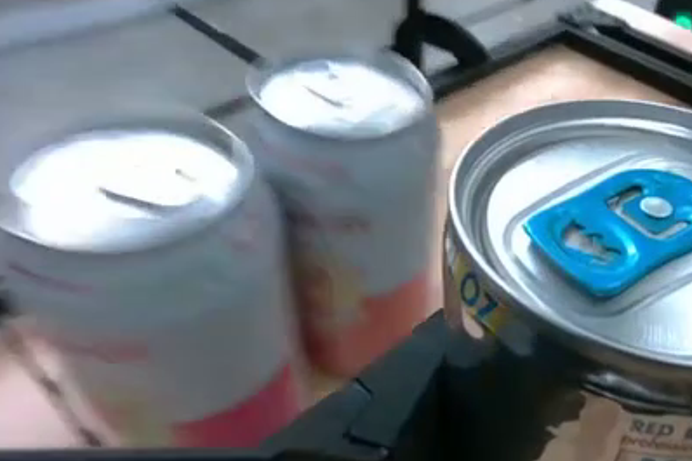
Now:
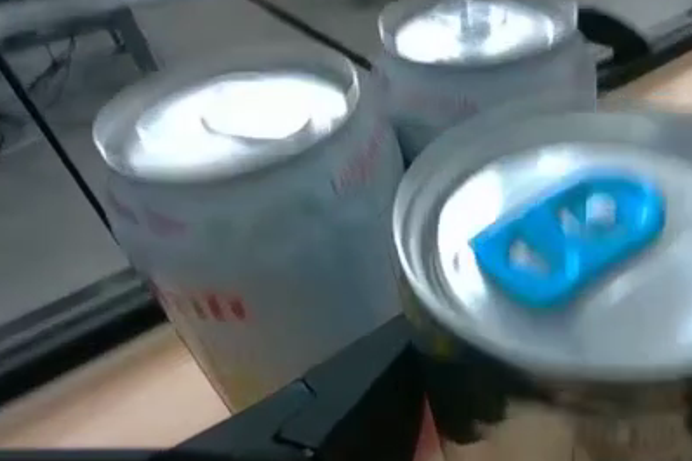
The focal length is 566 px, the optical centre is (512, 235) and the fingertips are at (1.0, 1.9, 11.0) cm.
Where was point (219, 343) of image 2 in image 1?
[108, 382]
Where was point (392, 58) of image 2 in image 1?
[263, 114]
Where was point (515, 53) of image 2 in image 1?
[379, 128]
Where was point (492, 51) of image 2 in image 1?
[359, 124]
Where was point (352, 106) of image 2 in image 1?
[247, 175]
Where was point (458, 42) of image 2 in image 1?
[325, 109]
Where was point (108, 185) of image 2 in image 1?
[5, 246]
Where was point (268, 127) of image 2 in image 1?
[159, 190]
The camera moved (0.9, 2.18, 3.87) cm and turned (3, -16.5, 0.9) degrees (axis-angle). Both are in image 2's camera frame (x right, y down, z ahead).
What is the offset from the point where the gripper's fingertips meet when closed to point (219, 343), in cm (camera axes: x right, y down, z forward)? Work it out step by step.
In image 1: (108, 382)
Lens distortion: small
Corrected for the turn = (108, 382) rotated by (-3, 16.5, -0.9) degrees = (315, 396)
Shift in x = 315 - 219 = 96 px
Pixels from centre = 315 - 512 = -197 px
Depth = (focal length * move right - pixels from centre * move ahead) / shift = (566 * 0.9 - (-197) * 3.87) / 96 = (509.4 - (-762.39)) / 96 = 1271.79 / 96 = 13.2 cm
Right of the camera = (x - centre x) * depth / focal length = (219 - 512) * 13.2 / 566 = -6.8 cm
Down from the camera = (y - centre y) * depth / focal length = (343 - 235) * 13.2 / 566 = 2.5 cm
From the fingertips = (right, down, depth) - fingertips = (-6.8, 2.5, 13.2) - (1.0, 1.9, 11.0) = (-7.8, 0.6, 2.2) cm
If I closed now, would that point be between the fingertips? no
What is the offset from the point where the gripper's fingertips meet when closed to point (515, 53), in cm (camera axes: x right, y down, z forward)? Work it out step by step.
In image 1: (379, 128)
Lens distortion: small
Corrected for the turn = (379, 128) rotated by (-3, 16.5, -0.9) degrees = (543, 162)
Shift in y = 162 - 53 = 109 px
Pixels from centre = 162 - 235 = -73 px
Depth = (focal length * move down - pixels from centre * move ahead) / shift = (566 * 2.18 - (-73) * 3.87) / 109 = (1233.88 - (-282.51)) / 109 = 1516.39 / 109 = 13.9 cm
Right of the camera = (x - centre x) * depth / focal length = (515 - 512) * 13.9 / 566 = 0.1 cm
Down from the camera = (y - centre y) * depth / focal length = (53 - 235) * 13.9 / 566 = -4.5 cm
From the fingertips = (right, down, depth) - fingertips = (0.1, -4.5, 13.9) - (1.0, 1.9, 11.0) = (-0.9, -6.4, 2.9) cm
If I closed now, would that point be between the fingertips? no
